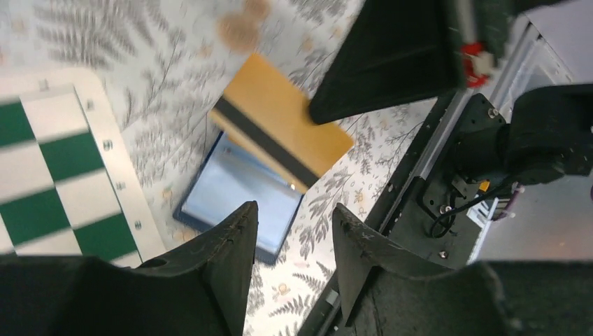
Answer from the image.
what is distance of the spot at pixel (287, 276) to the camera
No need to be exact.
approximately 30 centimetres
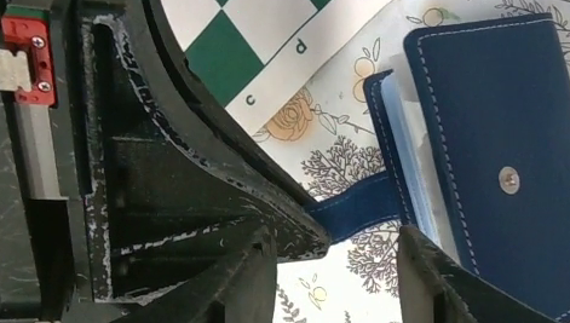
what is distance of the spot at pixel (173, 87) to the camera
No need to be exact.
approximately 15 centimetres
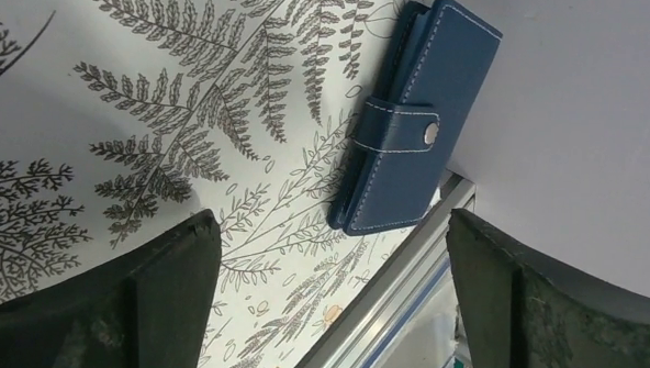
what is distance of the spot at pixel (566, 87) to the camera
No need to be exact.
approximately 23 centimetres
